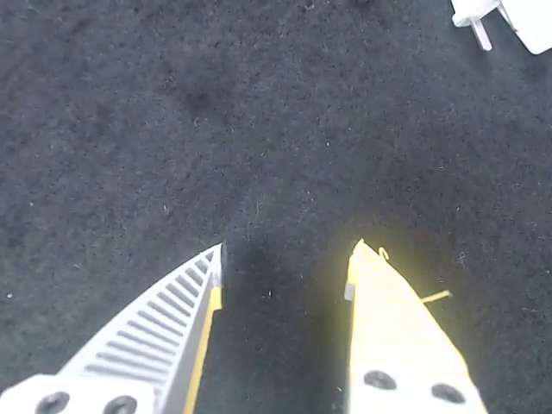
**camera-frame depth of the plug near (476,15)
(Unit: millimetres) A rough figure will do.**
159 millimeters.

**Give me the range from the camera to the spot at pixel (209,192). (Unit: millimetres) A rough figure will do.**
143 millimeters.

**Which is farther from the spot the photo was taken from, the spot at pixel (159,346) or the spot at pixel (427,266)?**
The spot at pixel (427,266).

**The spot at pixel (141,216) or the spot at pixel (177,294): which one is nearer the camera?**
The spot at pixel (177,294).

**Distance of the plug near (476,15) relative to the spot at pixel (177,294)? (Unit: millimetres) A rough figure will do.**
158 millimeters.

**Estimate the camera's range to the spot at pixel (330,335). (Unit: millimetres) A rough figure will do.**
149 millimeters.

